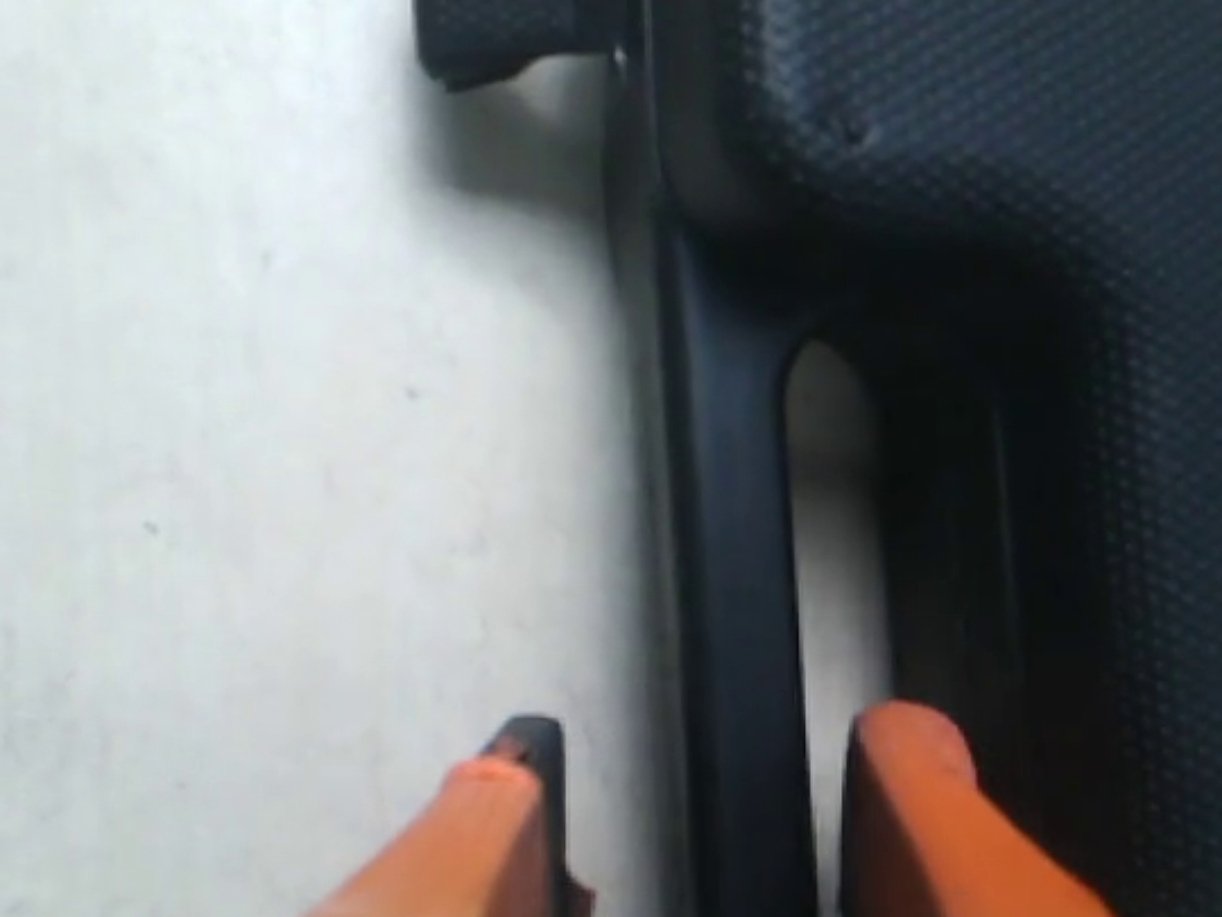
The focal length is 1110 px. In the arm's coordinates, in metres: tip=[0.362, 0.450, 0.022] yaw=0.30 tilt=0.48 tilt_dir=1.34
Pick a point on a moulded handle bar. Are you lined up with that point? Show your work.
Moulded handle bar: at (734, 567)
Going straight down, the gripper lands at: (710, 793)
Error right in the image ≈ -0.001 m
Error up in the image ≈ 0.024 m
Image right, in the arm's axes = (cos(yaw), sin(yaw)) = (cos(0.30), sin(0.30)) = (0.955, 0.296)
Image up, in the arm's axes = (-sin(yaw), cos(yaw)) = (-0.296, 0.955)
Move = error right · image right + error up · image up = -0.001 · (0.955, 0.296) + 0.024 · (-0.296, 0.955) = (-0.008, 0.023) m
New position = tip + move = (0.362, 0.450) + (-0.008, 0.023) = (0.354, 0.473) m
Length of the move = √((-0.008)² + 0.023²) = 0.024 m
Lined up (within 0.02 m)? 0.024 ≥ 0.02, so no
